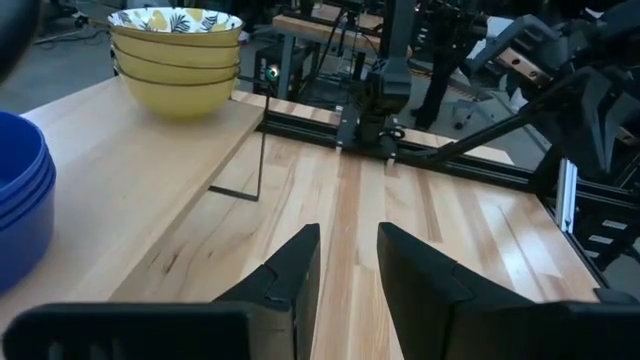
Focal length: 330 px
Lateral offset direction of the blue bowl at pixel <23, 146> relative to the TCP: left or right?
left
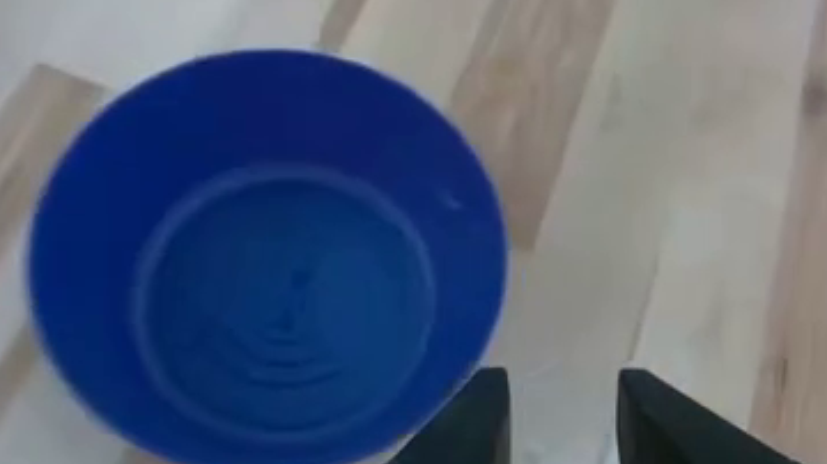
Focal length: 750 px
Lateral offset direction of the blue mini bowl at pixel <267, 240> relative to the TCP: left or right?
left
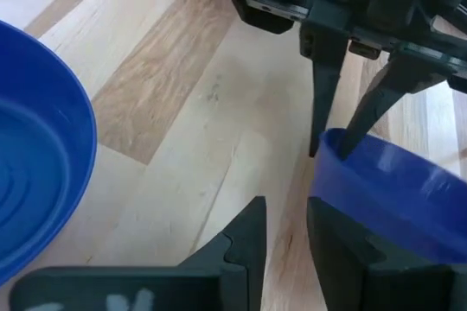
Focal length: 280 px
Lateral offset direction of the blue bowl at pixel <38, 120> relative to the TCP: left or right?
left
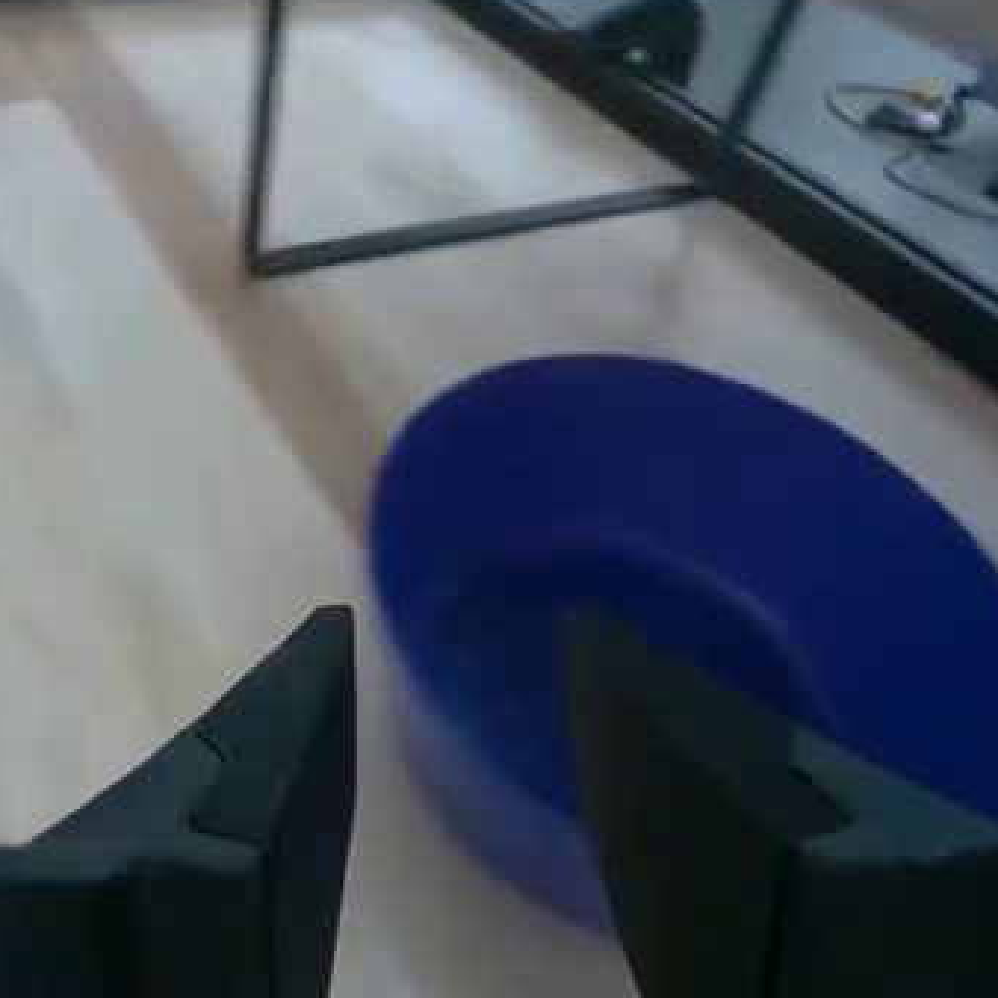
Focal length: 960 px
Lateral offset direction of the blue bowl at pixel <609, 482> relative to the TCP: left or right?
right
